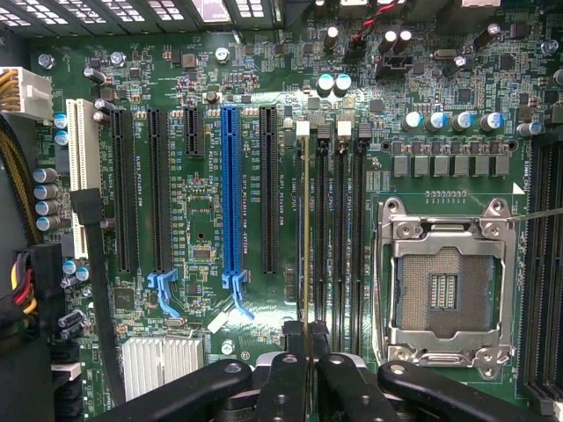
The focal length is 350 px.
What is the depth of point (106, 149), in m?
0.20
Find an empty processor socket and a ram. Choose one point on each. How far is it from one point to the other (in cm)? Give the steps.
Empty processor socket: pixel (442, 290), depth ~ 18.9 cm
Ram: pixel (304, 229), depth ~ 18.3 cm
Difference across the image ~ 8.3 cm
Depth difference = 18.9 - 18.3 = 0.6 cm
Straight-line distance = sqrt(difference across the image**2 + depth difference**2) = sqrt(8.3**2 + 0.6**2) = 8.3 cm
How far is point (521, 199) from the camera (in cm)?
18.5
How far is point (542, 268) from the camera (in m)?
0.19
